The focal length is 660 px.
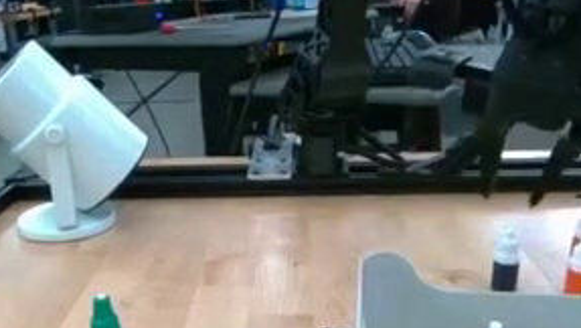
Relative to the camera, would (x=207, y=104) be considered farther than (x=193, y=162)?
Yes

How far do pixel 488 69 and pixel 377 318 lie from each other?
0.185 meters

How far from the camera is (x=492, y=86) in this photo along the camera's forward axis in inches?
16.47

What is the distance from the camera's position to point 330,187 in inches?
27.22

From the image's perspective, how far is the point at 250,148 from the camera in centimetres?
76.5

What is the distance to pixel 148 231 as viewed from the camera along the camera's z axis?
1.931 ft

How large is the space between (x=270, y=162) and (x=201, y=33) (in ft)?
1.402

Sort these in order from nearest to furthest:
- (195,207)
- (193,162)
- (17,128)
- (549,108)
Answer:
(549,108) → (17,128) → (195,207) → (193,162)

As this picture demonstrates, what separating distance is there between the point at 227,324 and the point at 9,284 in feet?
0.608

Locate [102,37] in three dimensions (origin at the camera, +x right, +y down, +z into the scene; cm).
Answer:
(-30.2, -20.0, 104.1)

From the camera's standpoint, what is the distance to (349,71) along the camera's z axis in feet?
2.158

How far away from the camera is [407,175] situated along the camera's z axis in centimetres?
69.7

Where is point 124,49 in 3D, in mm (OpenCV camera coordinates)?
(-245, -166, 960)

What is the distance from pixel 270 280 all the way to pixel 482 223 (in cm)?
22.3

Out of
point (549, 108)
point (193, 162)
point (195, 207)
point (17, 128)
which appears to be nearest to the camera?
point (549, 108)

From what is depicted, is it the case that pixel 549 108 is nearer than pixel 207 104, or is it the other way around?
pixel 549 108

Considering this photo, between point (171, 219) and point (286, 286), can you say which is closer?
point (286, 286)

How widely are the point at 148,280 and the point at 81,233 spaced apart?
0.115 meters

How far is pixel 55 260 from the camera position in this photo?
1.734ft

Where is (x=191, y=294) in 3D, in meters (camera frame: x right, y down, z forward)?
(-0.074, 0.097, 0.476)

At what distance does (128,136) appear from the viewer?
0.581 metres

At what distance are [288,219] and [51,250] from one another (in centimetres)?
21.7

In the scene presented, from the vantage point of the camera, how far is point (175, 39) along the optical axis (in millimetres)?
985
